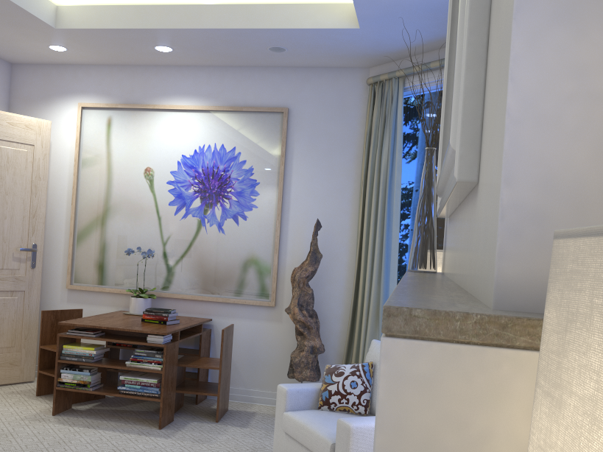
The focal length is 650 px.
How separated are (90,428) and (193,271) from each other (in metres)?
1.43

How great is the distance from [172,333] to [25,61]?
2598mm

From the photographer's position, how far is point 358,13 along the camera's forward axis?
3686 millimetres

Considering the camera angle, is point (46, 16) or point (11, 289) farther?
point (11, 289)

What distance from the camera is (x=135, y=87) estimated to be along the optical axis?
5056 millimetres

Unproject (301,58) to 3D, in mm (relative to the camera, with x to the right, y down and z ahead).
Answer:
(-1, -1171, 4616)

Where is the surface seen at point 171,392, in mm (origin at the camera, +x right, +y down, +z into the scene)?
(-827, 1060, 4105)

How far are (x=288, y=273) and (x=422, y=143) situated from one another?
133 centimetres

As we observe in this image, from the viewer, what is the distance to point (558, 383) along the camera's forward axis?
1.34ft

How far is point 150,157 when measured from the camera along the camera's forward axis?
5.00 metres

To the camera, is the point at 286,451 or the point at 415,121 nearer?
the point at 286,451

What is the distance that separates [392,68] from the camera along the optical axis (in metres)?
4.56

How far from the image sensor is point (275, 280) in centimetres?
477

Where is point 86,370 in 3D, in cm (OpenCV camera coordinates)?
(-137, 92, 408)

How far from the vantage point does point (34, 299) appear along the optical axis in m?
4.93

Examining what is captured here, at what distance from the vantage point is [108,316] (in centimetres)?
454

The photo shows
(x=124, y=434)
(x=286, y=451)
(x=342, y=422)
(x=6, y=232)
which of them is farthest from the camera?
(x=6, y=232)

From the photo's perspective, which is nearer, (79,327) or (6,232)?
(79,327)

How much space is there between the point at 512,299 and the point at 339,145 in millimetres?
4190

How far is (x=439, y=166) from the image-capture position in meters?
1.63

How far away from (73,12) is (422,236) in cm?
337

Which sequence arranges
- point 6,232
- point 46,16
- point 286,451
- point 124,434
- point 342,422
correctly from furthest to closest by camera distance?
point 6,232
point 46,16
point 124,434
point 286,451
point 342,422

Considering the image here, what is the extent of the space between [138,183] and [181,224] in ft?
1.54
